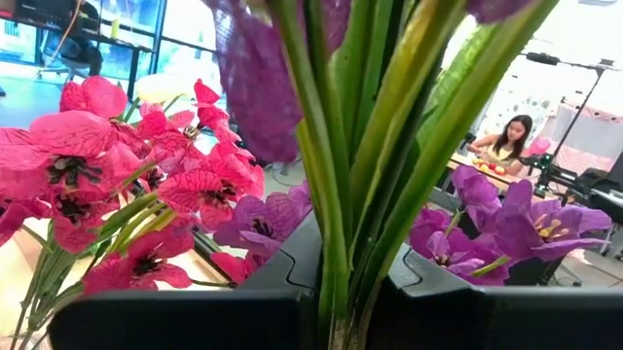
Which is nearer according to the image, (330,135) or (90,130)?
(330,135)

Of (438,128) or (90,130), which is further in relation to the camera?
(90,130)

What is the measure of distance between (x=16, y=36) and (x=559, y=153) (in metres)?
5.32

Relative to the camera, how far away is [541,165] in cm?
272.5

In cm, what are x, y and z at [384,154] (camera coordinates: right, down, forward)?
(1.4, -0.3, 6.2)

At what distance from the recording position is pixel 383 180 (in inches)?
2.50

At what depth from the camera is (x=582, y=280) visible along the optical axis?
2904mm

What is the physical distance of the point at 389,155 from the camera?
0.06 meters

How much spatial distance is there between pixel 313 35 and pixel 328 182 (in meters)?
0.03

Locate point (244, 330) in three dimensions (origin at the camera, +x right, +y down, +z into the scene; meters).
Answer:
(-0.007, 0.018, 0.035)

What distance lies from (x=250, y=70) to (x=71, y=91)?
0.291ft

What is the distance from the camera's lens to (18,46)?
3.14 meters

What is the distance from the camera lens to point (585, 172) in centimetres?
264.9

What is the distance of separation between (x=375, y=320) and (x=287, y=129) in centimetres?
4.7

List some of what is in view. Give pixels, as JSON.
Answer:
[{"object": "person", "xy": [506, 141]}]

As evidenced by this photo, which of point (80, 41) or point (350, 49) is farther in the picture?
point (80, 41)

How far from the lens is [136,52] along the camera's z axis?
4048mm

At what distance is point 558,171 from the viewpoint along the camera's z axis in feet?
8.63
